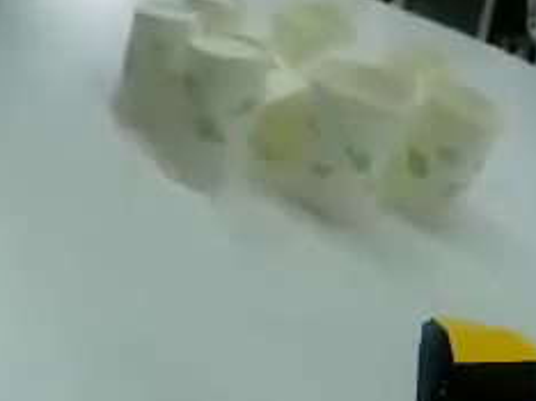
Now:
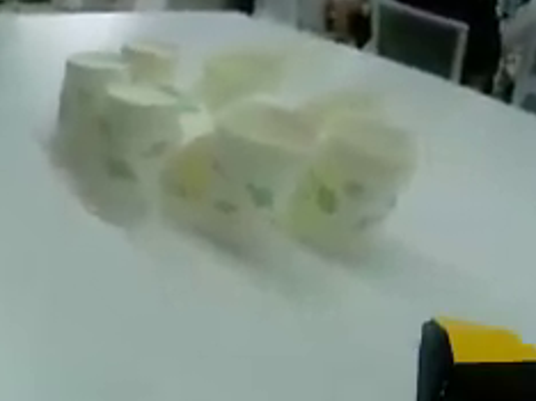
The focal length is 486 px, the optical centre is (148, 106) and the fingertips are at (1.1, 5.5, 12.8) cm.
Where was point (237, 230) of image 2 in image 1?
[327, 194]
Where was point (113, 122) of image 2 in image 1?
[199, 76]
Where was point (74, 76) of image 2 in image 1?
[144, 27]
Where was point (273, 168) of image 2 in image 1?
[370, 129]
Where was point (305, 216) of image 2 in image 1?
[398, 181]
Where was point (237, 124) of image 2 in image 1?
[330, 80]
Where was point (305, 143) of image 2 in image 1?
[402, 103]
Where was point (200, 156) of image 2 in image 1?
[291, 115]
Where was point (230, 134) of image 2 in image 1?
[326, 90]
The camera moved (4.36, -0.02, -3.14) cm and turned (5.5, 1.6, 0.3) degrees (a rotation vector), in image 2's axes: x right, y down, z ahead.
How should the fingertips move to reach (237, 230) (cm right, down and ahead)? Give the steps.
Same point in image 1: (327, 194)
Lens distortion: too large to triangulate
Depth by eye: about 30.3 cm
Right of the camera: about 5.7 cm
Down from the camera: about 8.0 cm
Offset = (right, down, depth) - fingertips = (5.7, 8.0, 30.3) - (1.1, 5.5, 12.8) = (4.6, 2.5, 17.5) cm
Would closing now pinch that exact spot? no
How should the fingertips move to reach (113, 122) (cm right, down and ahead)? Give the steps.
Same point in image 1: (199, 76)
Lens distortion: small
With the camera's turn undone = (199, 76) rotated by (-5.5, -1.6, -0.3) degrees = (185, 122)
Disparity in x = 185 - 113 = 72 px
Pixels from centre = 185 - 148 = 37 px
Depth = (focal length * move right - pixels from centre * move ahead) / disparity = (486 * 4.36 - 37 * (-3.14)) / 72 = (2118.96 - (-116.18)) / 72 = 2235.14 / 72 = 31.0 cm
Right of the camera = (x - centre x) * depth / focal length = (113 - 148) * 31.0 / 486 = -2.2 cm
Down from the camera = (y - centre y) * depth / focal length = (122 - 106) * 31.0 / 486 = 1.0 cm
Offset = (right, down, depth) - fingertips = (-2.2, 1.0, 31.0) - (1.1, 5.5, 12.8) = (-3.3, -4.5, 18.2) cm
Would closing now pinch that exact spot? no
